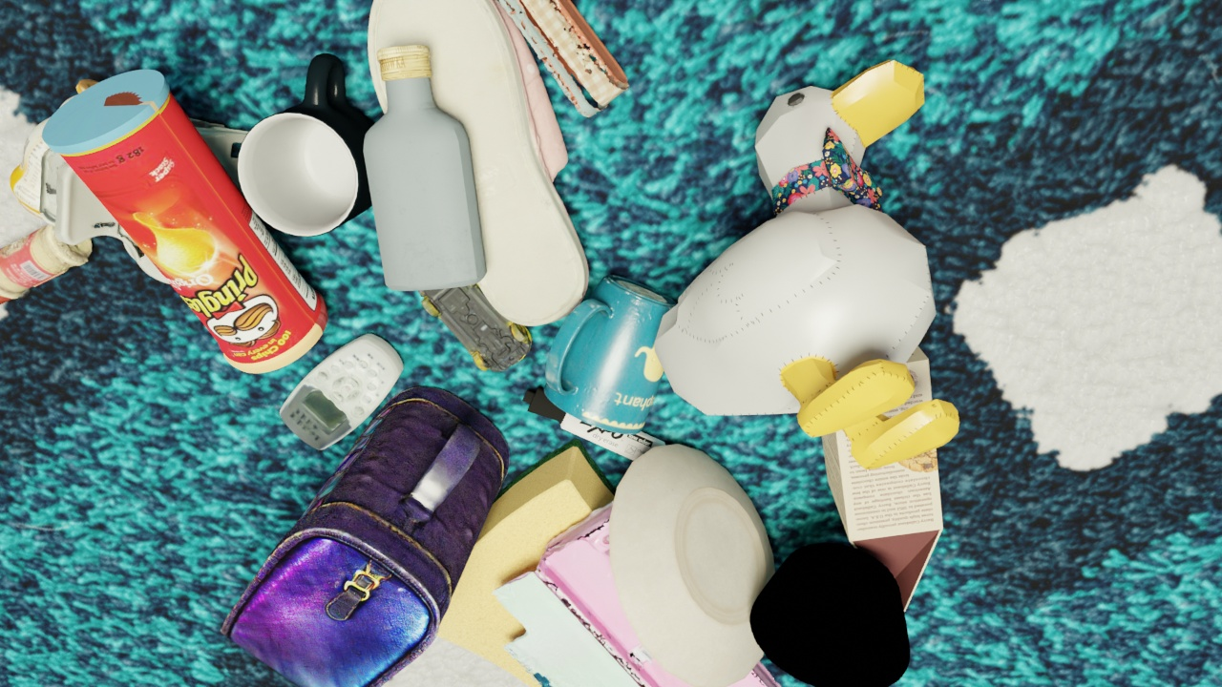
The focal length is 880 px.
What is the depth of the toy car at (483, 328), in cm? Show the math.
Edge pixels: (433, 290), (506, 370)
True size across the line of sight ≈ 8.7 cm
Size in the image = √((506 - 433)² + (370 - 290)²) = 108 px
Depth = focal length × true size / size in the image = 880 × 8.7 / 108 = 70.9 cm
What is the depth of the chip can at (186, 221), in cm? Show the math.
Edge pixels: (88, 89), (293, 361)
True size across the line of sight ≈ 24.1 cm
Size in the image = √((293 - 88)² + (361 - 89)²) = 341 px
Depth = focal length × true size / size in the image = 880 × 24.1 / 341 = 62.2 cm
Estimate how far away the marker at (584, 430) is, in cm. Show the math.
Edge pixels: (523, 396), (649, 450)
True size across the line of sight ≈ 11.4 cm
Size in the image = √((649 - 523)² + (450 - 396)²) = 137 px
Depth = focal length × true size / size in the image = 880 × 11.4 / 137 = 73.2 cm
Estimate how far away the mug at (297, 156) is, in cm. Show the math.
Edge pixels: (318, 54), (318, 235)
True size across the line of sight ≈ 13.1 cm
Size in the image = 235 - 54 = 181 px
Depth = focal length × true size / size in the image = 880 × 13.1 / 181 = 63.7 cm
